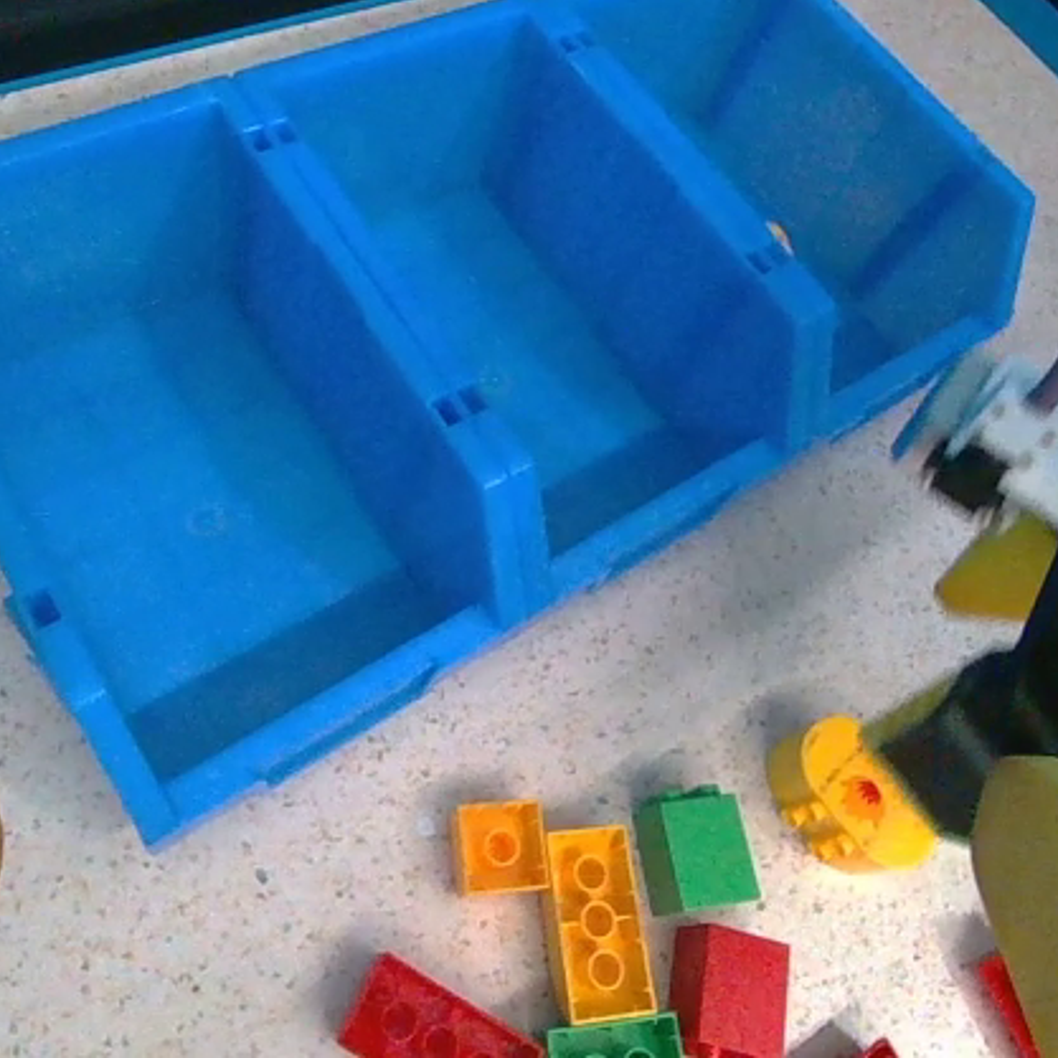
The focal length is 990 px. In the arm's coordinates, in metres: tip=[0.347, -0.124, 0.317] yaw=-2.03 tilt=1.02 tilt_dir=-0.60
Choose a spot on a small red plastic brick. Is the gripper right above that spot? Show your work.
Small red plastic brick: pixel (729, 975)
Spot straight below the gripper: (301, 962)
Error right in the image ≈ 0.148 m
Error up in the image ≈ -0.002 m
Image right, in the arm's axes = (cos(yaw), sin(yaw)) = (cos(-2.03), sin(-2.03)) = (-0.443, -0.896)
Image up, in the arm's axes = (-sin(yaw), cos(yaw)) = (0.896, -0.443)
Move = error right × image right + error up × image up = 0.148 × (-0.443, -0.896) + (-0.002) × (0.896, -0.443) = (-0.067, -0.132) m
Goal = tip + move = (0.347, -0.124) + (-0.067, -0.132) = (0.280, -0.256) m
Distance to move = √((-0.067)² + (-0.132)²) = 0.148 m
Lined up (within 0.02 m)? 0.148 ≥ 0.02, so no
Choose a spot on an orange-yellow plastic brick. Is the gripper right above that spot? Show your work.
Orange-yellow plastic brick: pixel (594, 904)
Spot straight below the gripper: (301, 962)
Error right in the image ≈ 0.103 m
Error up in the image ≈ 0.020 m
Image right, in the arm's axes = (cos(yaw), sin(yaw)) = (cos(-2.03), sin(-2.03)) = (-0.443, -0.896)
Image up, in the arm's axes = (-sin(yaw), cos(yaw)) = (0.896, -0.443)
Move = error right × image right + error up × image up = 0.103 × (-0.443, -0.896) + 0.020 × (0.896, -0.443) = (-0.028, -0.101) m
Goal = tip + move = (0.347, -0.124) + (-0.028, -0.101) = (0.319, -0.225) m
Distance to move = √((-0.028)² + (-0.101)²) = 0.105 m
Lined up (within 0.02 m)? 0.105 ≥ 0.02, so no
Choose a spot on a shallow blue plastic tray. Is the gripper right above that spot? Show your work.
Shallow blue plastic tray: pixel (318, 361)
Spot straight below the gripper: (301, 962)
Error right in the image ≈ -0.016 m
Error up in the image ≈ 0.221 m
Image right, in the arm's axes = (cos(yaw), sin(yaw)) = (cos(-2.03), sin(-2.03)) = (-0.443, -0.896)
Image up, in the arm's axes = (-sin(yaw), cos(yaw)) = (0.896, -0.443)
Move = error right × image right + error up × image up = -0.016 × (-0.443, -0.896) + 0.221 × (0.896, -0.443) = (0.205, -0.084) m
Goal = tip + move = (0.347, -0.124) + (0.205, -0.084) = (0.552, -0.208) m
Distance to move = √(0.205² + (-0.084)²) = 0.222 m
Lined up (within 0.02 m)? 0.222 ≥ 0.02, so no
